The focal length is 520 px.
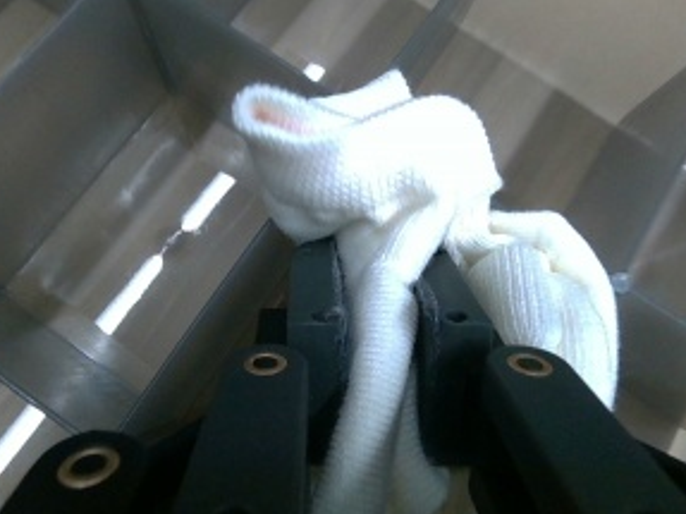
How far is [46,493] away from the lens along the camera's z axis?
51 mm

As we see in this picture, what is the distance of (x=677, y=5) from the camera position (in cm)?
12.4

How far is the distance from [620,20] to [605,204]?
0.048 metres

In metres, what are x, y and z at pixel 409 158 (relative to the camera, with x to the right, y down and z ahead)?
(0.010, -0.015, 0.079)

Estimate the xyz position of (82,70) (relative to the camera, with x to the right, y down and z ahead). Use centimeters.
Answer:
(-5.9, -4.2, 11.4)

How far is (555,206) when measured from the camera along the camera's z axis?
15.6cm

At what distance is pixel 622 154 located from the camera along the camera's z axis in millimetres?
143

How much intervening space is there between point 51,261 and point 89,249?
11 millimetres

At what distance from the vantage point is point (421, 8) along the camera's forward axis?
166 mm

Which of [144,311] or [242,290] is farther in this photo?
[144,311]

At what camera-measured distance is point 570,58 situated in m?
0.153

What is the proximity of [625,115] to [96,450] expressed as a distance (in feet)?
0.541

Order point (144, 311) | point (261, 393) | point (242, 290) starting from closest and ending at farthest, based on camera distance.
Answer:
point (261, 393) < point (242, 290) < point (144, 311)

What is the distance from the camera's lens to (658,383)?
0.412 ft

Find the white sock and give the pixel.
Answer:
[388, 185]

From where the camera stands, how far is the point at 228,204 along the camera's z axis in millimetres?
145

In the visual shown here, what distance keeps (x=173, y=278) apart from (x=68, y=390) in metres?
0.044

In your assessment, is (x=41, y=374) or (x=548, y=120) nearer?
(x=41, y=374)
